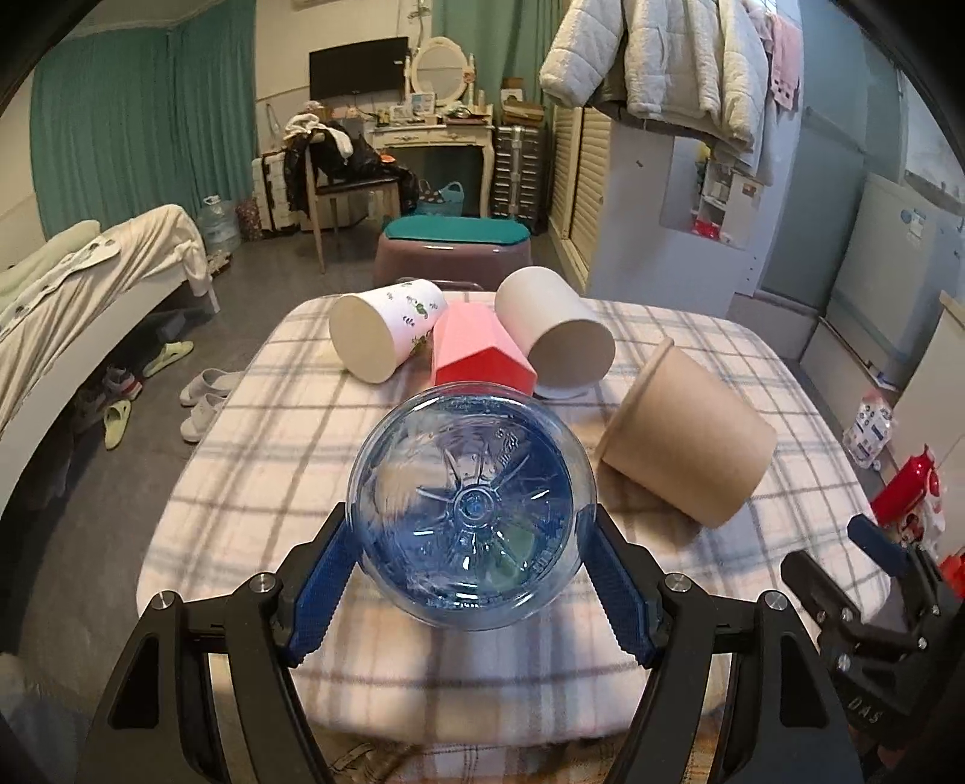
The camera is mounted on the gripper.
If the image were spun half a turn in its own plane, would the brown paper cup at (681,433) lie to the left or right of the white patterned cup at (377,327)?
Left
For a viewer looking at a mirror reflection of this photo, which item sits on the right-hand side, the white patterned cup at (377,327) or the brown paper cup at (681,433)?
The white patterned cup
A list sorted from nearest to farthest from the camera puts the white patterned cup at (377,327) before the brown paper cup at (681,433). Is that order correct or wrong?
Wrong
